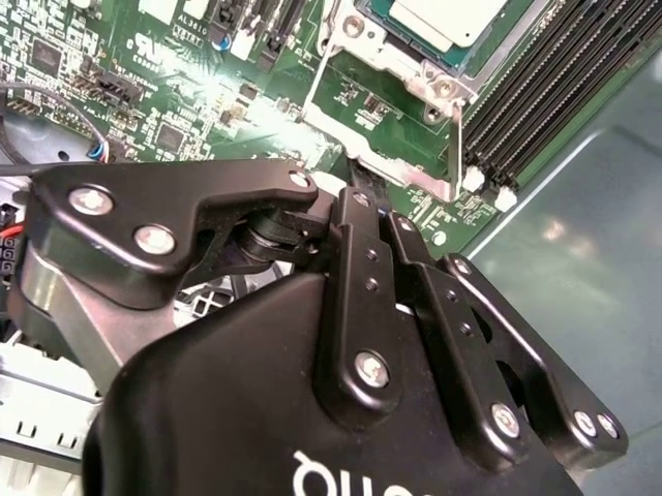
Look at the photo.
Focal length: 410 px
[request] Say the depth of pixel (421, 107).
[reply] ~7.3 in
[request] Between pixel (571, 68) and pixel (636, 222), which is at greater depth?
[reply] pixel (571, 68)
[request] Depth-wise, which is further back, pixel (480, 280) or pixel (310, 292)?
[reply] pixel (480, 280)
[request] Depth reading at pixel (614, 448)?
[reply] ~3.4 in
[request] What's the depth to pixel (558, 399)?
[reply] ~3.6 in
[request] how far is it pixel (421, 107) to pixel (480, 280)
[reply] ~3.7 in
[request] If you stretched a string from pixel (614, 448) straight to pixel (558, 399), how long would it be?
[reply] ~0.5 in
